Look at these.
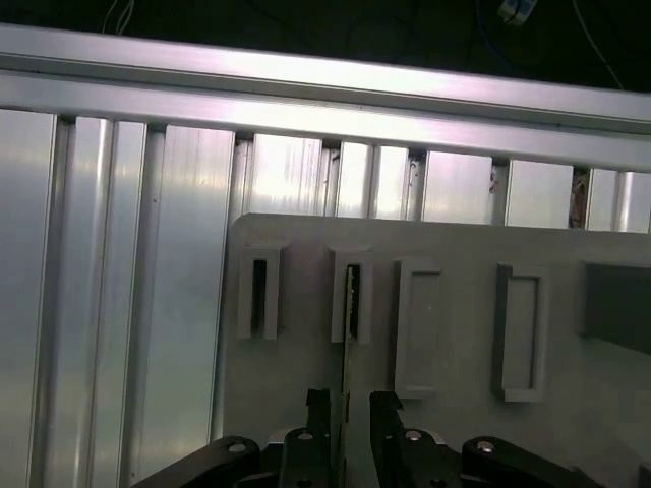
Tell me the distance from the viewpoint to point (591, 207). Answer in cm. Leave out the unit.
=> 19.0
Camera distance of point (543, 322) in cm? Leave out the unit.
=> 17.1
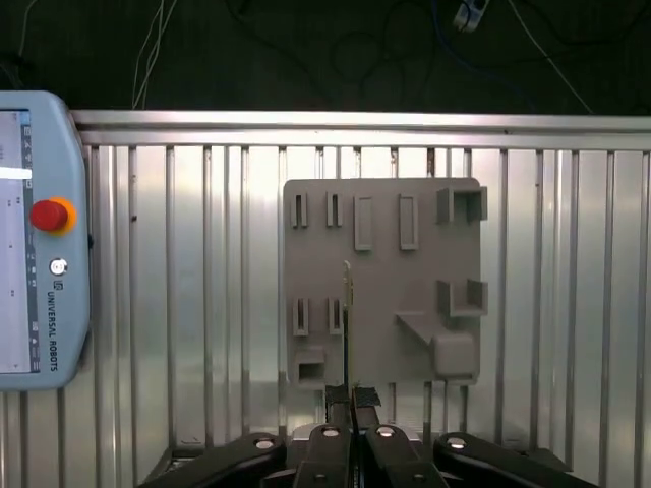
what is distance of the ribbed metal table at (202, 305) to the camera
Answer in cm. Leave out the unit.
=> 43.1
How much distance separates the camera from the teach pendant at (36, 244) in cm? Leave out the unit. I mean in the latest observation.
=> 39.2
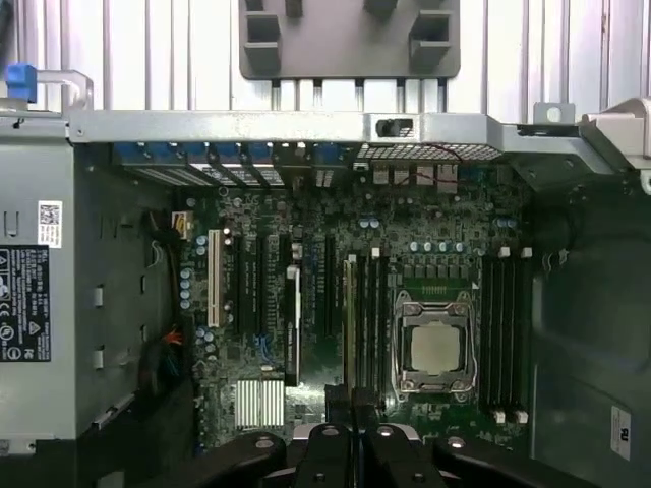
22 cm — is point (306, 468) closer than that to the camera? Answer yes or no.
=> yes
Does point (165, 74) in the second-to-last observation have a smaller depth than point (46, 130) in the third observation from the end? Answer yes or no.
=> no
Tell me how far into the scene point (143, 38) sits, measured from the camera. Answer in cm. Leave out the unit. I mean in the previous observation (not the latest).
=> 123.7
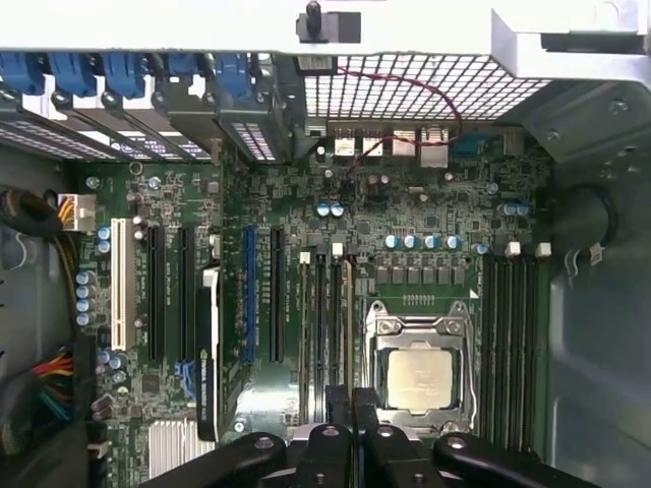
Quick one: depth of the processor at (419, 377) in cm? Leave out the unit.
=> 26.8
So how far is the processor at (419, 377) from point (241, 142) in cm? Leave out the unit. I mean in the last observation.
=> 18.6
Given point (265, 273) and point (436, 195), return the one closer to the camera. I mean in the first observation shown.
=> point (265, 273)
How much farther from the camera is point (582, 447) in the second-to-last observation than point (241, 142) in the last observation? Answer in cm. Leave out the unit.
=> 8.8
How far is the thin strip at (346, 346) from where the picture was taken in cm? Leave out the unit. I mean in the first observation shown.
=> 16.6
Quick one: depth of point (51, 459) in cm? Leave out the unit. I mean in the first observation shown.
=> 18.3
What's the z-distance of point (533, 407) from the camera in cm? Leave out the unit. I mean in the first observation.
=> 18.2
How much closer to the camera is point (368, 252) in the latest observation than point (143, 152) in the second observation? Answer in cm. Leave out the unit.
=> 15.1
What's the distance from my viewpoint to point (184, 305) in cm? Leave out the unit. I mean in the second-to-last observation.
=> 35.5
